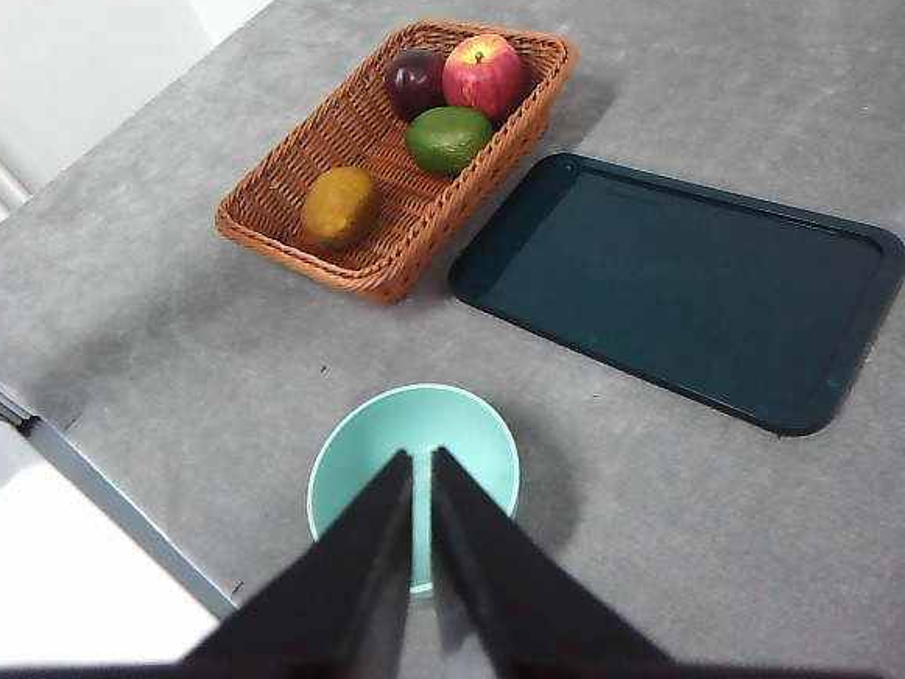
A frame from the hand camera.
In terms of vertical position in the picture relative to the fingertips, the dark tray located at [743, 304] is further up.
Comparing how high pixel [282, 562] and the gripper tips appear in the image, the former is lower.
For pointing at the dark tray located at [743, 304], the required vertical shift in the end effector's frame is down.
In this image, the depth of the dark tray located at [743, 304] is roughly 17.6 inches.
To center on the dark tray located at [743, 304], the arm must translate right.
